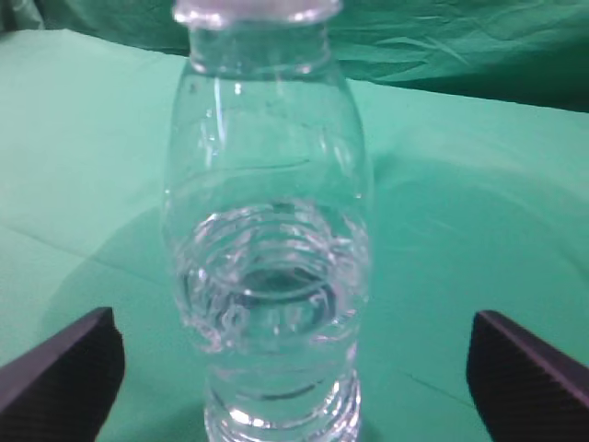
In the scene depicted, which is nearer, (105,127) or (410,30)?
(105,127)

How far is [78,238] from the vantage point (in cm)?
29.6

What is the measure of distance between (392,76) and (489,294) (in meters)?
0.337

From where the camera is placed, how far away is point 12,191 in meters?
0.350

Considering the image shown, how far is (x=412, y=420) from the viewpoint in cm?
18.8

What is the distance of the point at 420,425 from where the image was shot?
0.610ft

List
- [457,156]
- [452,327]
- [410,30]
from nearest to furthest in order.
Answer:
[452,327] < [457,156] < [410,30]

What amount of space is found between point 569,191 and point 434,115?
0.146 metres

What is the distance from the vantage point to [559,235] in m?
0.278

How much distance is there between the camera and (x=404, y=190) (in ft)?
1.072

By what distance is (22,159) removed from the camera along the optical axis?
392 millimetres

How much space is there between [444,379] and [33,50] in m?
0.723

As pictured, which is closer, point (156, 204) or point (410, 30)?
point (156, 204)

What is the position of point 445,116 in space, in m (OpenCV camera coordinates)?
(0.140, -0.083, 0.423)

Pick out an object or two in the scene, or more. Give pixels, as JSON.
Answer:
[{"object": "bottle", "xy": [267, 184]}]

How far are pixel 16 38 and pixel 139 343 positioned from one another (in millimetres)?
712

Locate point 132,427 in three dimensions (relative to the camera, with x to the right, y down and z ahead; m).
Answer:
(-0.068, 0.092, 0.189)

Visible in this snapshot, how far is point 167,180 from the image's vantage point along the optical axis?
13.86 inches
